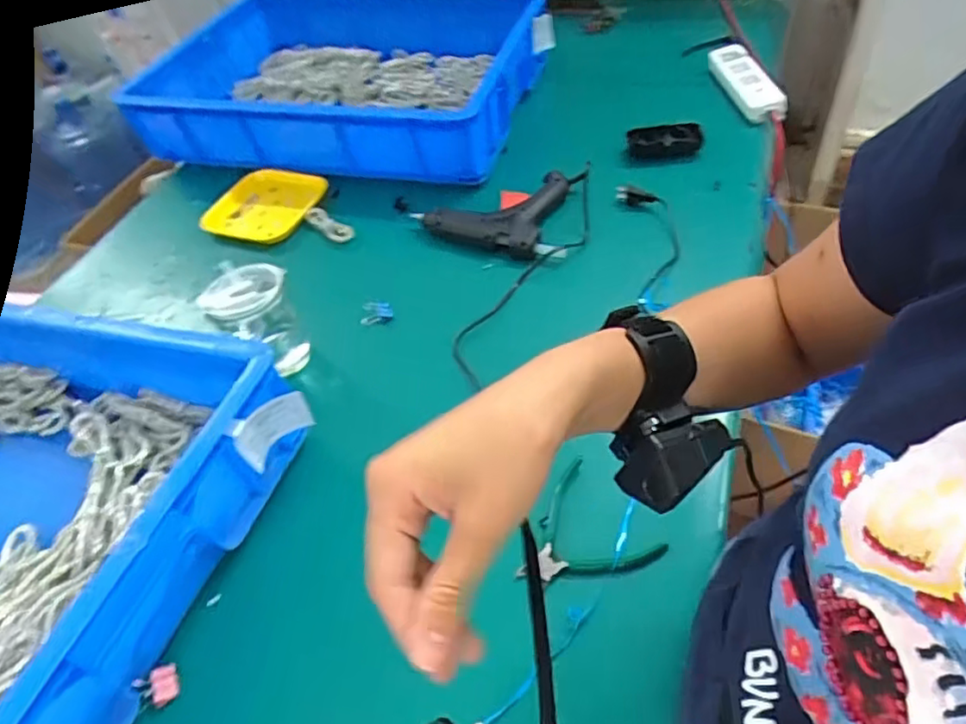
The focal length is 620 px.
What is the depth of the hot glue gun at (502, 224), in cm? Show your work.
Edges: (422, 227), (586, 174)
True size ≈ 21.7 cm
Size in pixels = sqrt((586 - 422)^2 + (227 - 174)^2) = 172 px
Distance = focal length * true size / size in pixels = 620 * 21.7 / 172 = 78.2 cm
